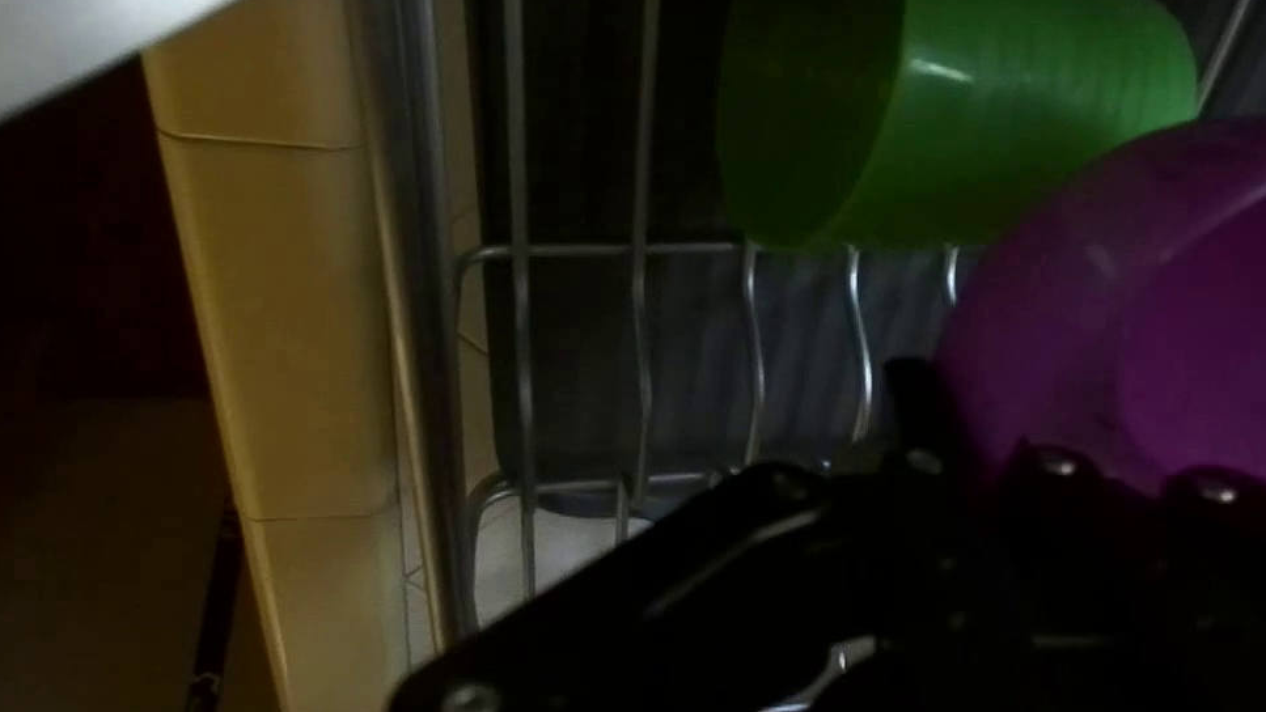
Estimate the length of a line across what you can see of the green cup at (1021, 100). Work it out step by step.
Actual span ≈ 10.0 cm
Edges: (718, 87), (1199, 108)
Apparent span = √((1199 - 718)² + (108 - 87)²) = 481 px
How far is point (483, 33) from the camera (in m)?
0.216
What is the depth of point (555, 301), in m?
0.264
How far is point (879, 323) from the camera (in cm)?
29.8
